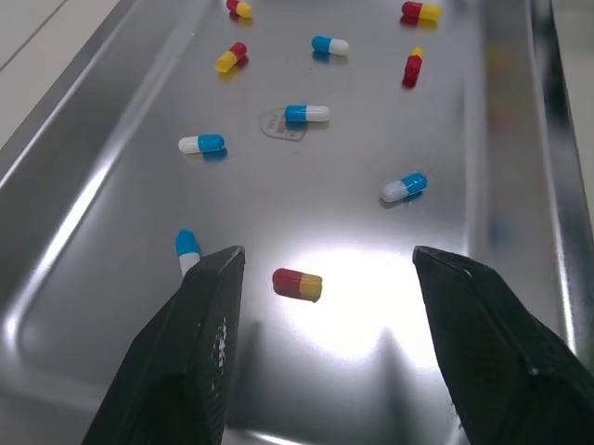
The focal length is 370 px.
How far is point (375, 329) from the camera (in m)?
0.123
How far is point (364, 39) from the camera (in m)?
0.201
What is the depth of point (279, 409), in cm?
11.3
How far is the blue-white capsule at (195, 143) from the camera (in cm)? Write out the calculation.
Physical size ~ 2.1 cm
Edge pixels: (178, 145), (224, 142)
Apparent size = sqrt((224 - 178)**2 + (145 - 142)**2) = 46 px
Depth = focal length * physical size / apparent size = 370 * 2.1 / 46 = 16.9 cm
